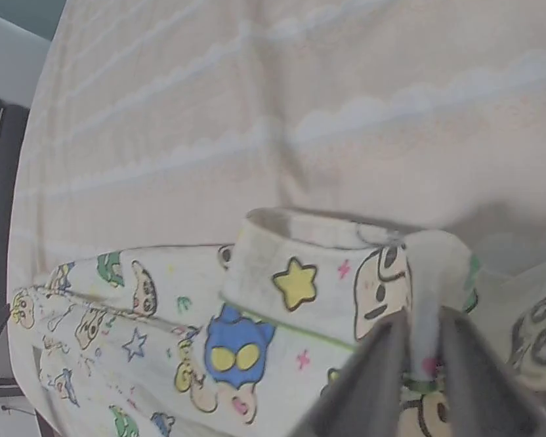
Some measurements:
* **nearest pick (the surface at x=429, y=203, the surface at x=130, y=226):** the surface at x=429, y=203
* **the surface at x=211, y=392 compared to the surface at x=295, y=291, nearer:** the surface at x=295, y=291
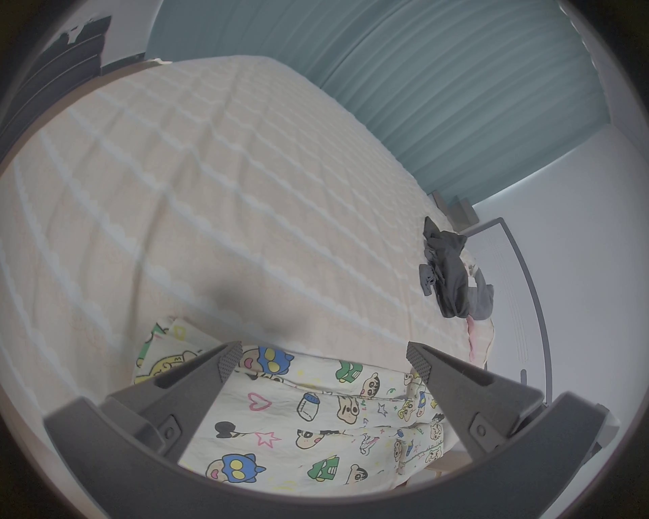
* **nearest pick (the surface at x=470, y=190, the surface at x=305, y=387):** the surface at x=305, y=387
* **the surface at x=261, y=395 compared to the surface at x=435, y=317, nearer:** the surface at x=261, y=395
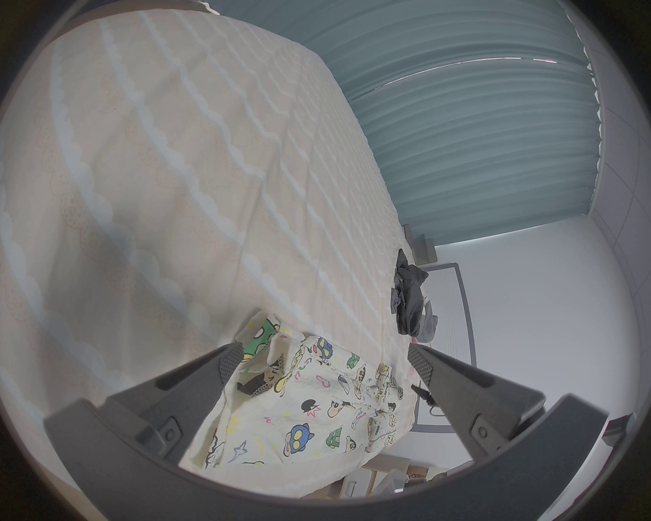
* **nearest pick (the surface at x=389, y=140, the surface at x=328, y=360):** the surface at x=328, y=360
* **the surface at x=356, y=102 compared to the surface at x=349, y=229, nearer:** the surface at x=349, y=229
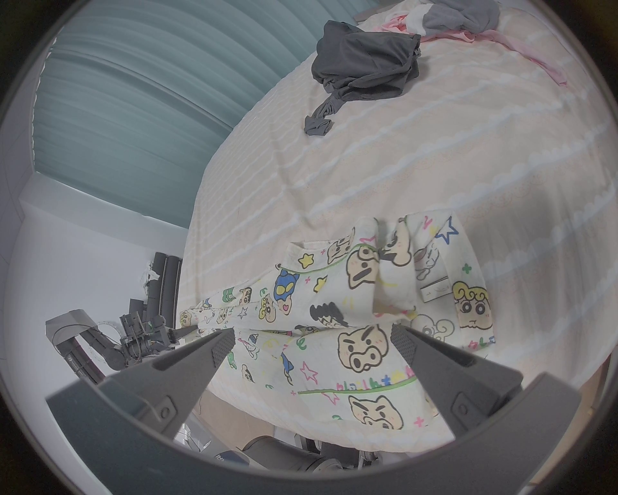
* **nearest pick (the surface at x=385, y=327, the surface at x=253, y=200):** the surface at x=385, y=327
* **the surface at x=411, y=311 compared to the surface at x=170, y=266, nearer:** the surface at x=411, y=311
